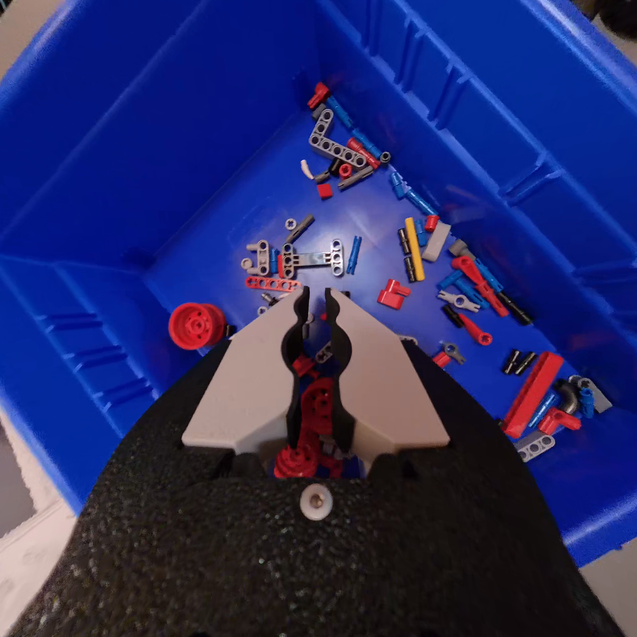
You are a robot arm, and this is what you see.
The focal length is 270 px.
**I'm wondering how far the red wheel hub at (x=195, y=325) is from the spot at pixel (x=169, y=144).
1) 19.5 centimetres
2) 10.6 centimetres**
2

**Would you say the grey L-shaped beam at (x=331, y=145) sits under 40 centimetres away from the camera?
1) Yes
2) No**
1

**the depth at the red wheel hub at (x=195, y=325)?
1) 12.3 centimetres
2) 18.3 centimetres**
2

